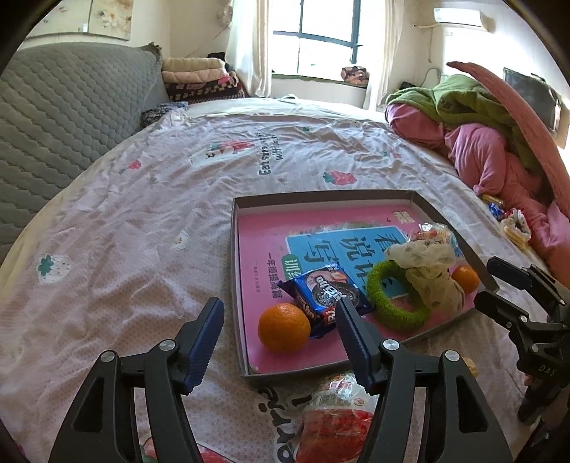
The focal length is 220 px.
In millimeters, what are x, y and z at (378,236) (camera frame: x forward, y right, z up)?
(277, 130, 11)

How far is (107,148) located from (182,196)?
2.200 ft

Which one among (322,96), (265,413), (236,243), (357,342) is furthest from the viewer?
(322,96)

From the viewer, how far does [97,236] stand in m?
0.24

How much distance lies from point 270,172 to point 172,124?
55.7 centimetres

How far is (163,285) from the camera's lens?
197 mm

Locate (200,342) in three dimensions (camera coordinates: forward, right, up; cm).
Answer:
(7.6, -3.2, -3.8)

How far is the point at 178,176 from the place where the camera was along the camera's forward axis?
367 millimetres

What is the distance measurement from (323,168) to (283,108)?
805mm

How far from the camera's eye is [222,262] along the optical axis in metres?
0.24

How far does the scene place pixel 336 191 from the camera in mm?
309

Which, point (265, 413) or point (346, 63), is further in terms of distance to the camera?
point (346, 63)

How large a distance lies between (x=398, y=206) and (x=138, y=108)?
1.25m

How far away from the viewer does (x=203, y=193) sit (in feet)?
1.08

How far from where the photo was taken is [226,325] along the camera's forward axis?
0.603 ft

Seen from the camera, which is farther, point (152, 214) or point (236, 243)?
point (152, 214)

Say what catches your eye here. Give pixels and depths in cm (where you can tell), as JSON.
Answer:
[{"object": "orange", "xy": [284, 332], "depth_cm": 14.7}, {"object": "bedsheet", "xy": [142, 213], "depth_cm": 28.1}, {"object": "shallow tray", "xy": [238, 249]}, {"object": "cookie packet", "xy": [326, 294], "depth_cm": 18.2}]

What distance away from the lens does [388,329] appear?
0.565 feet
